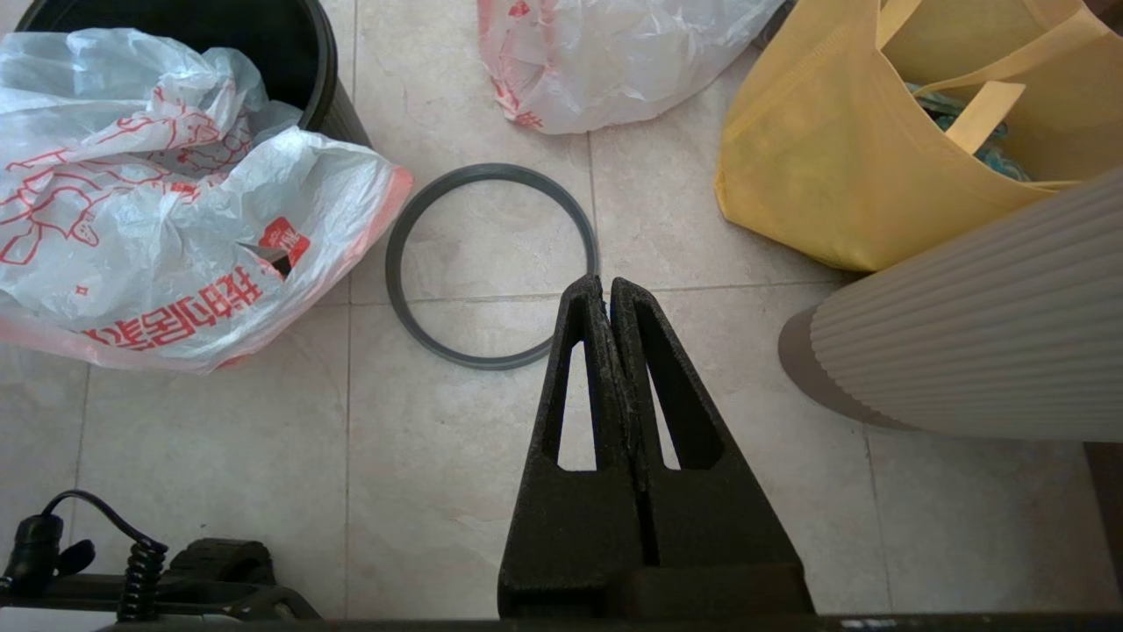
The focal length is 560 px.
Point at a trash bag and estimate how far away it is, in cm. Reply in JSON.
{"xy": [193, 213], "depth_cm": 40.8}
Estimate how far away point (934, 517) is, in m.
0.633
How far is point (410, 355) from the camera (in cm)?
65.3
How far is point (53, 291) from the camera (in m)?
0.421
